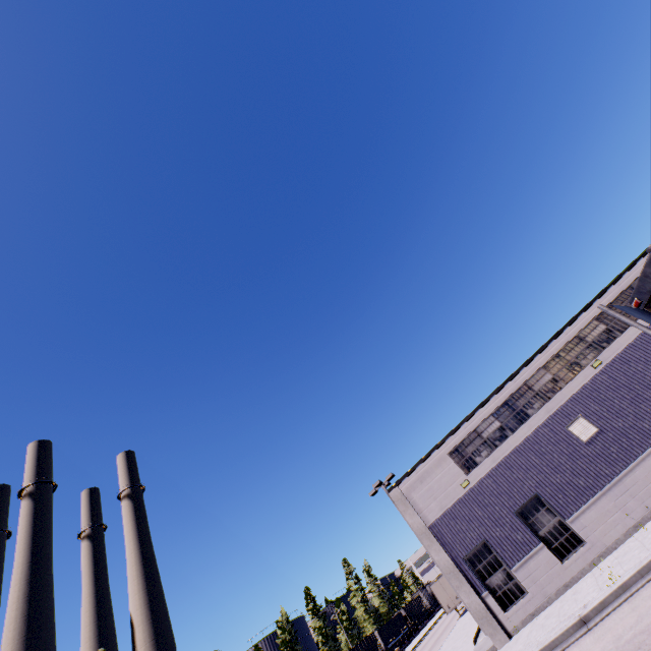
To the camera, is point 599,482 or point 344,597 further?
point 344,597

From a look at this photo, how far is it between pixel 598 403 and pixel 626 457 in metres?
2.57

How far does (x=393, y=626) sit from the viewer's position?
5684 cm

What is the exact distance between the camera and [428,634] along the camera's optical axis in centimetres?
4769

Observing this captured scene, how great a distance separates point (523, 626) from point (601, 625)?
611cm

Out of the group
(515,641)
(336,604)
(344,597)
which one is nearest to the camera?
(515,641)

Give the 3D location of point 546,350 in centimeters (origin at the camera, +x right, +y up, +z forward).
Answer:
(1267, -143, 1864)

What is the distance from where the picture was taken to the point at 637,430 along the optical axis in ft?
50.5

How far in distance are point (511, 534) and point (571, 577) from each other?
2.53 metres

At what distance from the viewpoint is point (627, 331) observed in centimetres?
1719

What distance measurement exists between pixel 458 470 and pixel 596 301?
12357 millimetres

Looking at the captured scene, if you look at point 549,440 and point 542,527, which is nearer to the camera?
point 542,527

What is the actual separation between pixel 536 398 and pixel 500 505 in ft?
19.7

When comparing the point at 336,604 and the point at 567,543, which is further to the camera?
the point at 336,604

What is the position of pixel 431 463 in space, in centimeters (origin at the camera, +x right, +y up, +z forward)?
(626, -811, 1916)

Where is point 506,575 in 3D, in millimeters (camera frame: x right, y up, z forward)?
(8697, -12029, 15680)

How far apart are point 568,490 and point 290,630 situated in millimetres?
58610

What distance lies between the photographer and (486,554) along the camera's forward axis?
643 inches

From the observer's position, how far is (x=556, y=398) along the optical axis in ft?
57.3

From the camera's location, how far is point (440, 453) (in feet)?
62.8

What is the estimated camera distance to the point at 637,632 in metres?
8.36

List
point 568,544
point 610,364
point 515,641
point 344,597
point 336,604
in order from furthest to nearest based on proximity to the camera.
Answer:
point 344,597 > point 336,604 > point 610,364 > point 568,544 > point 515,641

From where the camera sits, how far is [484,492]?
17.3 metres
